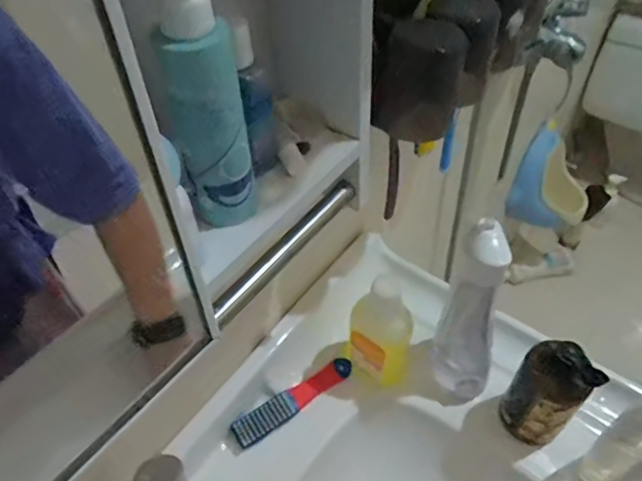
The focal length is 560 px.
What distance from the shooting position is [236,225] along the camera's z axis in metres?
0.37

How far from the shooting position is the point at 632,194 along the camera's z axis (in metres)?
1.80

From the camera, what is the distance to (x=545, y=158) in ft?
4.68

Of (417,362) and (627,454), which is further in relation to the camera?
(417,362)

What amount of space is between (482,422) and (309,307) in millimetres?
234

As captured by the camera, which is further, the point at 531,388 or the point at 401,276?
the point at 401,276

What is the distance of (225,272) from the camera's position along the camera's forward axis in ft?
1.22

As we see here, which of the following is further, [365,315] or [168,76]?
[365,315]

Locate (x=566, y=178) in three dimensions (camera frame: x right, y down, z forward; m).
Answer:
(0.661, -0.167, 1.496)

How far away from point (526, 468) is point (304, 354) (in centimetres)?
26.8

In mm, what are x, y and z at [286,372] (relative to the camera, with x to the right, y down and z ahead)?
(-39, 151, 636)

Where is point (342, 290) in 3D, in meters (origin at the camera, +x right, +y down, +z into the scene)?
(0.027, 0.061, 0.685)

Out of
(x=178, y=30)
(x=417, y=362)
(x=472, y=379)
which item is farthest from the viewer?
(x=417, y=362)

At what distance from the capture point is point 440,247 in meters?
0.91

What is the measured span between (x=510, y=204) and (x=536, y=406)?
1.08m

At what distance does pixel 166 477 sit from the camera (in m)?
0.45

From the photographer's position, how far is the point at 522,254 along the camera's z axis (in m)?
1.83

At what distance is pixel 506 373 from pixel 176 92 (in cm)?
51.4

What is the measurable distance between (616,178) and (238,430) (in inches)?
61.83

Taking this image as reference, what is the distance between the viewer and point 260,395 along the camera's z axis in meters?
0.62

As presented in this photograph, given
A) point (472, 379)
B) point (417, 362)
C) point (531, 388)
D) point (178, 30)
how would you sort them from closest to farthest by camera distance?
point (178, 30), point (531, 388), point (472, 379), point (417, 362)

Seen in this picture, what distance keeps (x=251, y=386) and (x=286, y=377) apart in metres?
0.04

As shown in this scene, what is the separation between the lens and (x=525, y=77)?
88.2 centimetres
